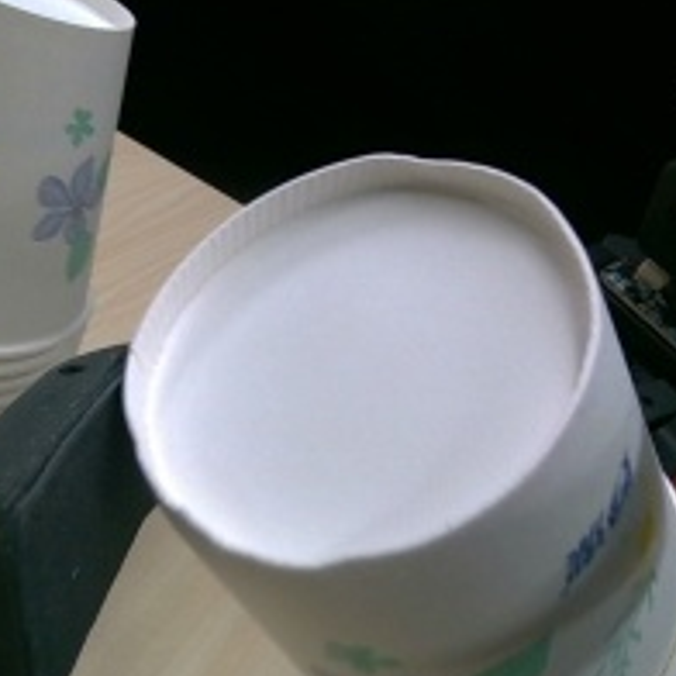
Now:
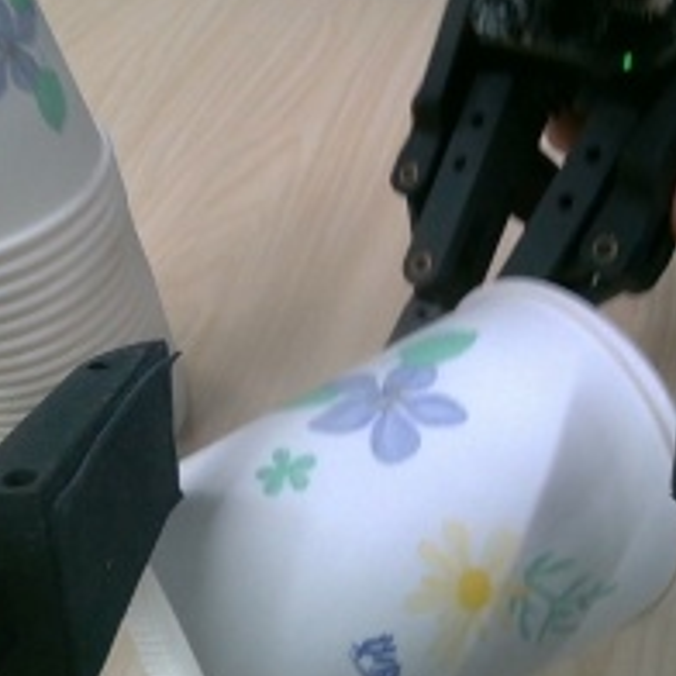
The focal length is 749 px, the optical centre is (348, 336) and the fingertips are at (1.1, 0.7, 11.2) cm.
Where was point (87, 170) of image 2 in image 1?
[66, 322]
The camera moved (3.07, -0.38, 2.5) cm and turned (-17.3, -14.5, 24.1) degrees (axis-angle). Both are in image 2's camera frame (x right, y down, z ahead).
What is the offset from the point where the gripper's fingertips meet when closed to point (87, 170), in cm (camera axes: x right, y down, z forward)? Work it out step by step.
In image 1: (66, 322)
Lens distortion: small
Without the rotation = (66, 322) rotated by (17.3, 14.5, -24.1) degrees = (230, 178)
Parallax in x = 230 - 87 = 143 px
Pixels from centre = 230 - 348 = -118 px
Depth = (focal length * move right - pixels from centre * move ahead) / parallax = (749 * 3.07 - (-118) * 2.5) / 143 = (2299.43 - (-295)) / 143 = 2594.43 / 143 = 18.1 cm
Right of the camera = (x - centre x) * depth / focal length = (87 - 348) * 18.1 / 749 = -6.3 cm
Down from the camera = (y - centre y) * depth / focal length = (170 - 336) * 18.1 / 749 = -4.0 cm
From the fingertips = (right, down, depth) - fingertips = (-6.3, -4.0, 18.1) - (1.1, 0.7, 11.2) = (-7.4, -4.7, 6.9) cm
Between the fingers? no
